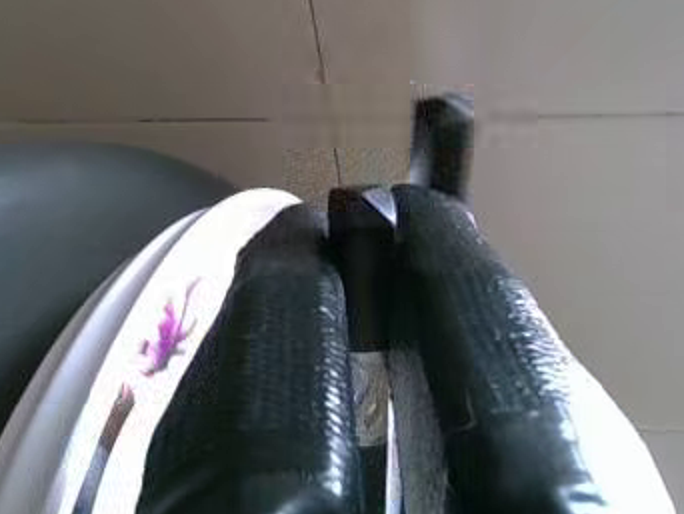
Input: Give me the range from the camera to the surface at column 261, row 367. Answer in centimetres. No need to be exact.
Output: 6 cm
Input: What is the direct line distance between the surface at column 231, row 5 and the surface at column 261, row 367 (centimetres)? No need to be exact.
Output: 30 cm
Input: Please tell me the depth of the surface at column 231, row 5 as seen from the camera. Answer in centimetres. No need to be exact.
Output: 34 cm
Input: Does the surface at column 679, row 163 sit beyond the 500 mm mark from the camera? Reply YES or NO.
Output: NO
